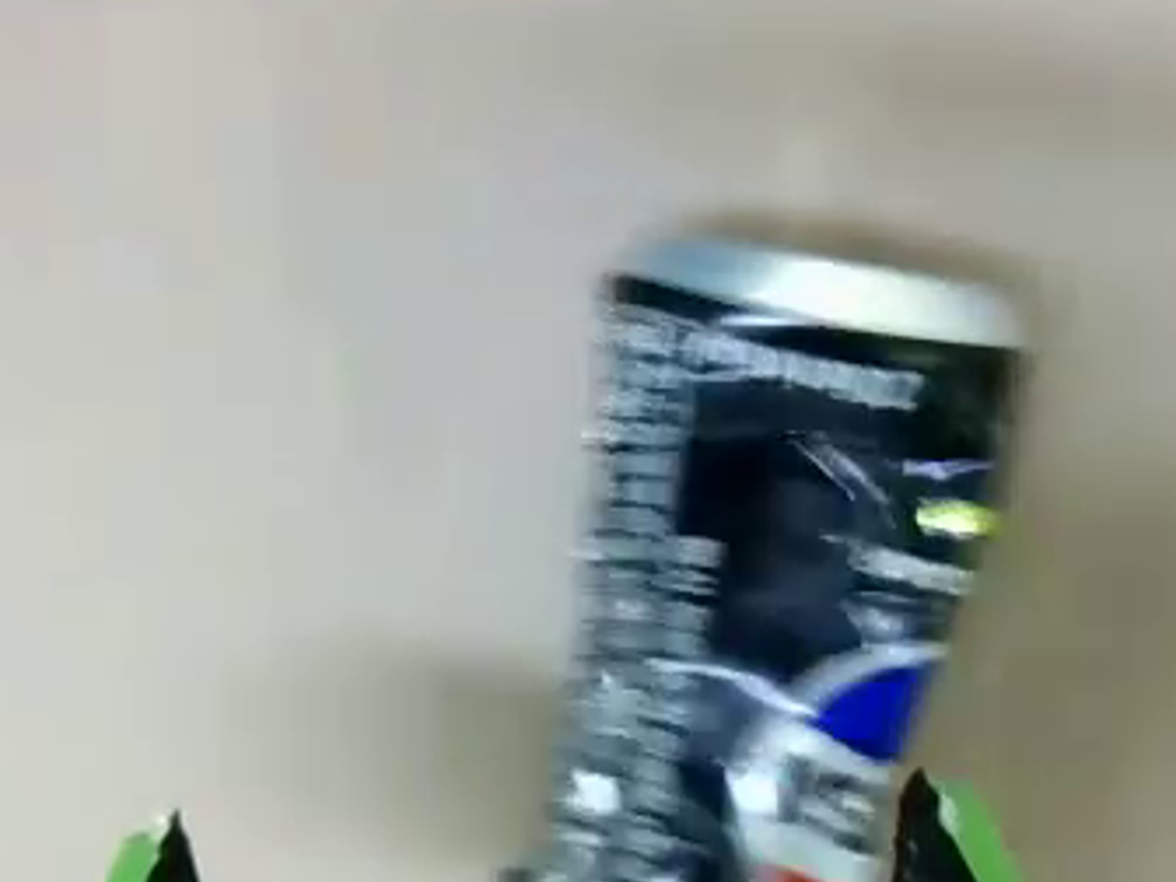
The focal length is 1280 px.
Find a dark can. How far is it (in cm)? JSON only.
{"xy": [803, 411], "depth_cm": 13.6}
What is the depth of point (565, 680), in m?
0.199
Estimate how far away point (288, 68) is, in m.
0.192
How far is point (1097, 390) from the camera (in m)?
0.169
